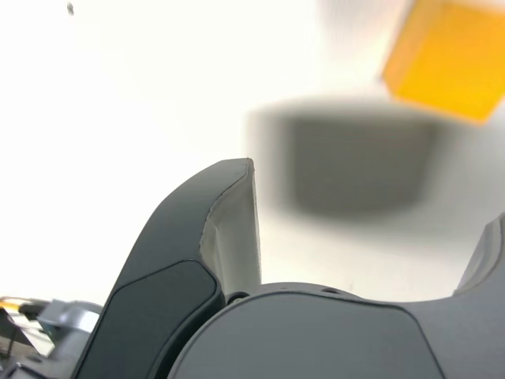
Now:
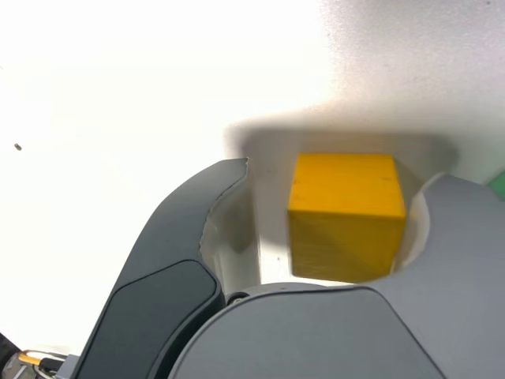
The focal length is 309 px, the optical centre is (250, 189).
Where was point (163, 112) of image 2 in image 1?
out of view
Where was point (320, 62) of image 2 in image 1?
out of view
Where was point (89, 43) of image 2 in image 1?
out of view
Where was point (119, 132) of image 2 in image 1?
out of view
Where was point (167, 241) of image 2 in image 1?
on the gripper
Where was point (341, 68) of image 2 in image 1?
out of view
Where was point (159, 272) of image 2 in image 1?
on the gripper
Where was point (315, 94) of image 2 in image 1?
out of view
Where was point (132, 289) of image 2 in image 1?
on the gripper
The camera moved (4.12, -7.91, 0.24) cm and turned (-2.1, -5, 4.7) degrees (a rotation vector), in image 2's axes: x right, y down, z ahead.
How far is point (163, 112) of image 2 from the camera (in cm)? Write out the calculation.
Same point in image 1: out of view, so can't triangulate
Depth by eye ~ 14.4 cm
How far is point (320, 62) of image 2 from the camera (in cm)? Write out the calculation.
Same point in image 1: out of view, so can't triangulate
Depth by eye ~ 11.4 cm
